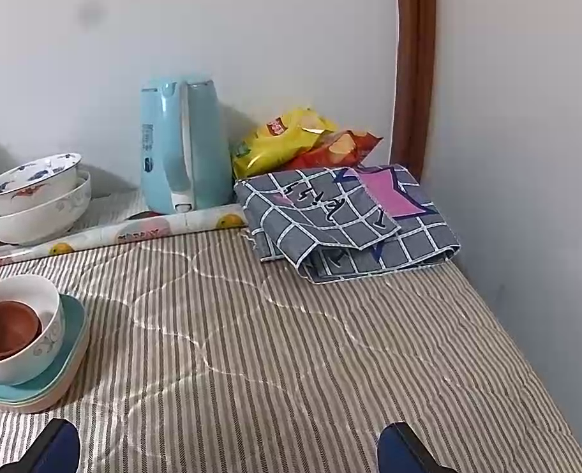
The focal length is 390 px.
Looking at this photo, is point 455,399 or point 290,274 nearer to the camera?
point 455,399

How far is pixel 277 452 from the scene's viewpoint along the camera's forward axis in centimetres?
27.7

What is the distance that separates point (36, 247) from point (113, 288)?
0.547 feet

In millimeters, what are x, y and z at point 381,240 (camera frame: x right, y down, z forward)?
(120, 3, 514)

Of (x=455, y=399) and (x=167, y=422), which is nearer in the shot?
(x=167, y=422)

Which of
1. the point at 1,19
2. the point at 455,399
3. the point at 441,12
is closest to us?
the point at 455,399

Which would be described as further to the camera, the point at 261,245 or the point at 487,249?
the point at 487,249

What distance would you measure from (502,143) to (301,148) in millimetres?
322

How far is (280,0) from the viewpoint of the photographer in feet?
1.988

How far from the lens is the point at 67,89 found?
56.8 cm

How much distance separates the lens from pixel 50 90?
0.558 meters

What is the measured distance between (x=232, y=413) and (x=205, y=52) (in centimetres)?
57.2

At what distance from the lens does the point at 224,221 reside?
0.547m

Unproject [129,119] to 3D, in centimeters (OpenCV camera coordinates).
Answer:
(-27.1, -21.8, 63.2)

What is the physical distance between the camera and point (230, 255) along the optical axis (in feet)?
1.663

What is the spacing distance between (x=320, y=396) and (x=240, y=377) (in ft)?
0.248

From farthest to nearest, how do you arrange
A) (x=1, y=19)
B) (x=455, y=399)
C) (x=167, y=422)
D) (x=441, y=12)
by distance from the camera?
(x=441, y=12)
(x=1, y=19)
(x=455, y=399)
(x=167, y=422)

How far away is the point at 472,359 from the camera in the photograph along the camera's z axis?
1.225ft

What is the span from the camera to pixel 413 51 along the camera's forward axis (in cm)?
67.0

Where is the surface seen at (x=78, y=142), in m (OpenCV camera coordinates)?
(-0.366, -0.185, 0.618)

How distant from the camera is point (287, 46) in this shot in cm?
65.1

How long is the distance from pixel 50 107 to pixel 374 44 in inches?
23.56

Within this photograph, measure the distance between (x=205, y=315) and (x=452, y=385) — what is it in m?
0.268
